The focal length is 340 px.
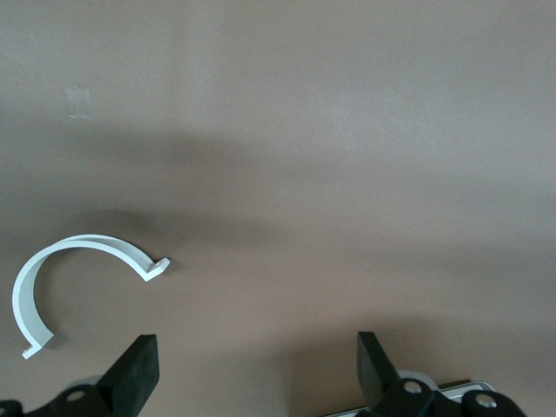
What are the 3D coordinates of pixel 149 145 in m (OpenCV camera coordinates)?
(-0.140, -0.072, 0.360)

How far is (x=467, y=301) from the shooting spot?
1.428 feet

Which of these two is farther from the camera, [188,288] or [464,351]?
[464,351]

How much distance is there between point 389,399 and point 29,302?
1.421 feet

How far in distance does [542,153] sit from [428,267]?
0.615ft

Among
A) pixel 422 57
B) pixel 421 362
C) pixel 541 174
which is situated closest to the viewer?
pixel 422 57

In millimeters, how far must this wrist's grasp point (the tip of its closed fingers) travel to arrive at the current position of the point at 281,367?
310

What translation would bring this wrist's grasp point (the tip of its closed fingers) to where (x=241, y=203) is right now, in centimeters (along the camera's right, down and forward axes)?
(-3.4, -7.2, 21.8)

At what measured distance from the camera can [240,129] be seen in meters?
0.362

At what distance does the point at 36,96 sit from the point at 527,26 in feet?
1.703

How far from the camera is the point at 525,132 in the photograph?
386 millimetres

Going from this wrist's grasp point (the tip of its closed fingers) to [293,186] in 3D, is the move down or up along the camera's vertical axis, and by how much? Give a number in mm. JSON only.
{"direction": "up", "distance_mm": 92}

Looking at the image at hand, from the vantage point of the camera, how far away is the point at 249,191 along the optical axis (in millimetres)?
380

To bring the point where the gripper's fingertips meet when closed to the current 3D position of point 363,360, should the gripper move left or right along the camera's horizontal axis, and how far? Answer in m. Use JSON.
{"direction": "right", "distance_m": 0.044}

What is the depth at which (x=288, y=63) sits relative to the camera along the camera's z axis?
350mm

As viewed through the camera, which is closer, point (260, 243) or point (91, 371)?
point (260, 243)

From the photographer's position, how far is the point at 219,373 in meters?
0.436

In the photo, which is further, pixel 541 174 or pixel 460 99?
pixel 541 174

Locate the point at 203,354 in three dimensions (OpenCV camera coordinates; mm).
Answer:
(-98, 182, 427)

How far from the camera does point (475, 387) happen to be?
456 millimetres

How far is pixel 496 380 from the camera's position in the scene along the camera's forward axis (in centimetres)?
47.0

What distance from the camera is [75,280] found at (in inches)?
15.37

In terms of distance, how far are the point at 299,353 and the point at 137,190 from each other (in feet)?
0.930

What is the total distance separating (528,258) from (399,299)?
17.4cm

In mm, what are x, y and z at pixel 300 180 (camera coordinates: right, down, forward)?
(22, -36, 381)

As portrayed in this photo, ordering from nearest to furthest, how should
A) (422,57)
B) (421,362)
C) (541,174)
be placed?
(422,57)
(541,174)
(421,362)

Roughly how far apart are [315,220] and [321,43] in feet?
0.625
